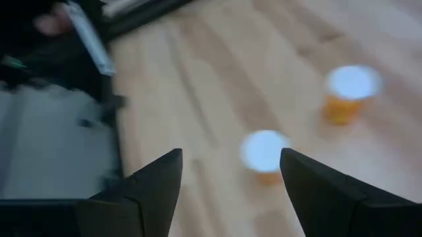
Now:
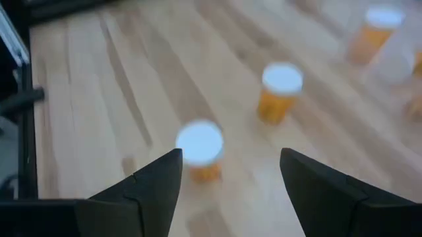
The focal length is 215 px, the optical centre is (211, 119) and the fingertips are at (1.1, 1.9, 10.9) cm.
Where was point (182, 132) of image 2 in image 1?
[247, 138]
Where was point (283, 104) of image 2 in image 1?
[353, 107]
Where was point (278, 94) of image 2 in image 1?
[346, 99]
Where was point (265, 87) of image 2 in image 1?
[331, 92]
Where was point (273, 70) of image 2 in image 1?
[339, 74]
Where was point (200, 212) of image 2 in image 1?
[264, 212]
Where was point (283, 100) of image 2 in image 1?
[352, 103]
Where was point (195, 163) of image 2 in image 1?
[261, 170]
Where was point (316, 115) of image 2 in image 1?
[392, 116]
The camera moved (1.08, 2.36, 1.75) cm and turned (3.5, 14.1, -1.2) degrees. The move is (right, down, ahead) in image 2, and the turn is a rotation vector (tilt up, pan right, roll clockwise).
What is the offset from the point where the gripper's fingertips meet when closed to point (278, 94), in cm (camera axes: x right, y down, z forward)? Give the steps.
Same point in image 1: (346, 99)
Lens distortion: small
Corrected for the turn = (346, 99) rotated by (-3.5, -14.1, 1.2) degrees = (281, 116)
Parallax in y = 116 − 94 = 22 px
Pixels from centre = 116 − 119 = -3 px
Depth = (focal length × move down − pixels from centre × move ahead) ÷ parallax = (215 × 2.36 − (-3) × 1.75) ÷ 22 = (507.4 − (-5.25)) ÷ 22 = 512.65 ÷ 22 = 23.3 cm
Right of the camera = (x − centre x) × depth ÷ focal length = (278 − 211) × 23.3 ÷ 215 = 7.3 cm
Down from the camera = (y − centre y) × depth ÷ focal length = (94 − 119) × 23.3 ÷ 215 = -2.7 cm
Offset = (right, down, depth) − fingertips = (7.3, -2.7, 23.3) − (1.1, 1.9, 10.9) = (6.2, -4.6, 12.4) cm
Would the fingertips close on that exact spot? no
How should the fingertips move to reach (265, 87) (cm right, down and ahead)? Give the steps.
Same point in image 1: (331, 92)
Lens distortion: small
Corrected for the turn = (331, 92) rotated by (-3.5, -14.1, 1.2) degrees = (269, 109)
Parallax in y = 109 − 87 = 22 px
Pixels from centre = 109 − 119 = -10 px
Depth = (focal length × move down − pixels from centre × move ahead) ÷ parallax = (215 × 2.36 − (-10) × 1.75) ÷ 22 = (507.4 − (-17.5)) ÷ 22 = 524.9 ÷ 22 = 23.9 cm
Right of the camera = (x − centre x) × depth ÷ focal length = (265 − 211) × 23.9 ÷ 215 = 6.0 cm
Down from the camera = (y − centre y) × depth ÷ focal length = (87 − 119) × 23.9 ÷ 215 = -3.6 cm
Offset = (right, down, depth) − fingertips = (6.0, -3.6, 23.9) − (1.1, 1.9, 10.9) = (4.9, -5.5, 13.0) cm
Would the fingertips close on that exact spot? no
